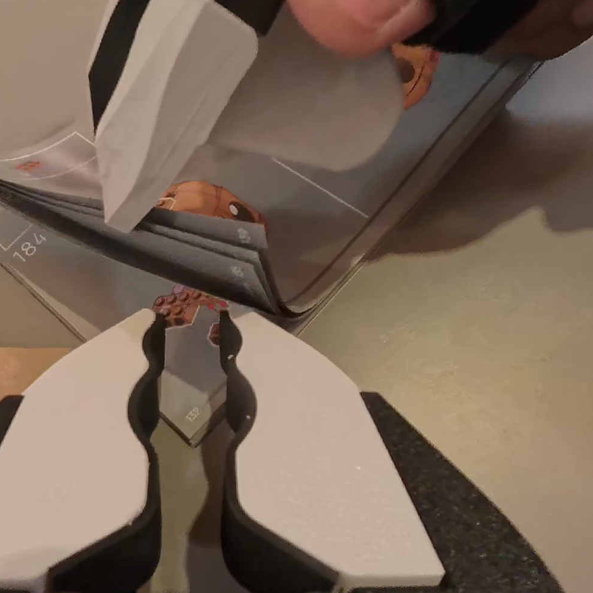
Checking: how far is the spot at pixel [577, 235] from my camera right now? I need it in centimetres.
Its depth is about 17.6 cm.
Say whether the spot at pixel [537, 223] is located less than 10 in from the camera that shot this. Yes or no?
yes
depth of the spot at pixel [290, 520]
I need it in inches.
I'd estimate 2.7 in.
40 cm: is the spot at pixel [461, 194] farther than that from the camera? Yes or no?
no
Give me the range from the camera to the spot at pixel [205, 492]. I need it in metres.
0.137 m, roughly.
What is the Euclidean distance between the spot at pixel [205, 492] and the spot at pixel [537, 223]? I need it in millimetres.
Looks like 135 mm.
